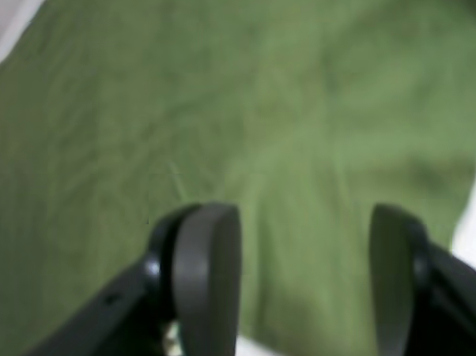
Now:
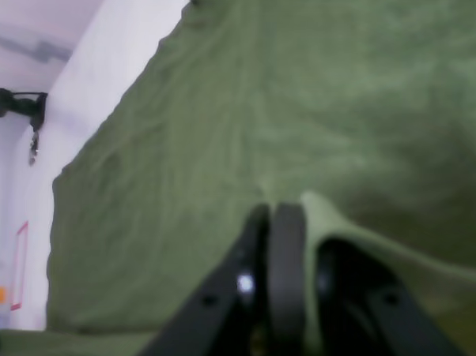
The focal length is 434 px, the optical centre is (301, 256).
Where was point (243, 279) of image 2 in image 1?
on the gripper
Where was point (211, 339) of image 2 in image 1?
on the gripper
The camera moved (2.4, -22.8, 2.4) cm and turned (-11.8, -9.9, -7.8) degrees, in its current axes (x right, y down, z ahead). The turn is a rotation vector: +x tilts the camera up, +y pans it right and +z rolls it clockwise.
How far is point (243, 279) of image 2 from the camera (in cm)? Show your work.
Match in image 1: it moves with the camera, so can't triangulate
Estimated depth ~ 8.9 cm
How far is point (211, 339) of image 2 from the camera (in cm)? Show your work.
Match in image 1: it moves with the camera, so can't triangulate
Estimated depth ~ 7.3 cm
